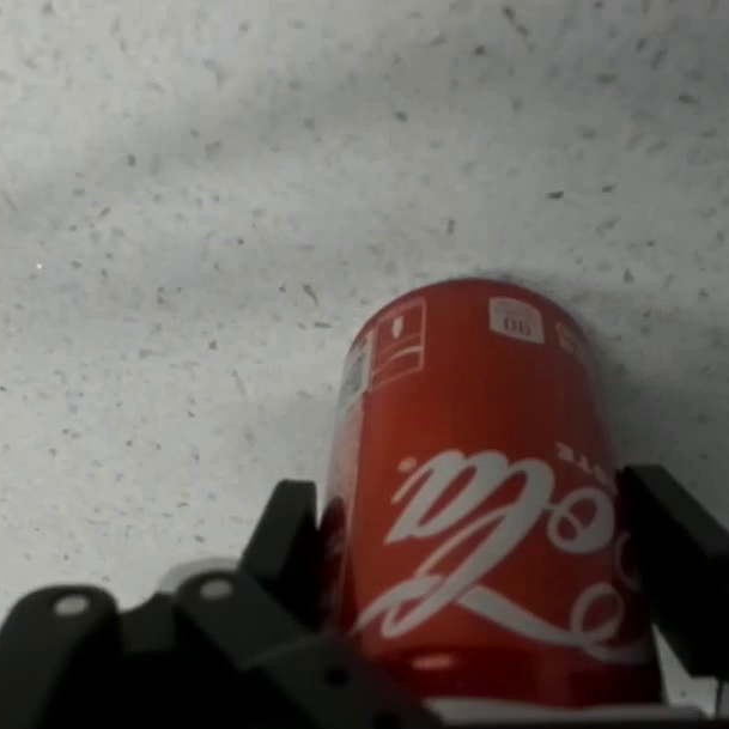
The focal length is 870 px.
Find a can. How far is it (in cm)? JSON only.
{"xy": [481, 460], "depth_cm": 14.4}
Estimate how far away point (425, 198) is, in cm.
18.0
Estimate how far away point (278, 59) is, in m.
0.168
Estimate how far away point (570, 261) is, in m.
0.183
